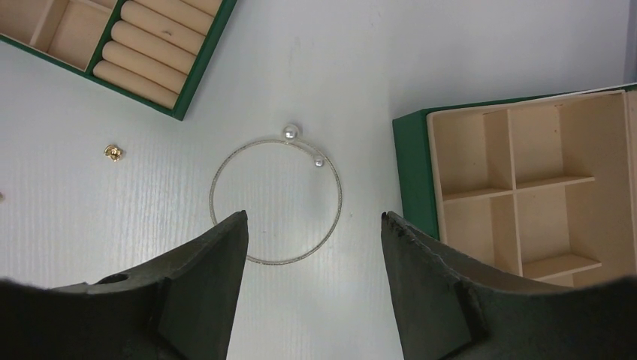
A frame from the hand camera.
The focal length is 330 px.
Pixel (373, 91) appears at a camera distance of 0.29 m.
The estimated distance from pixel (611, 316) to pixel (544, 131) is 0.33 m.
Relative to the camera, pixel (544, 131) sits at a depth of 0.31 m.
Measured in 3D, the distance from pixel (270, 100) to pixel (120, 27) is 0.12 m.
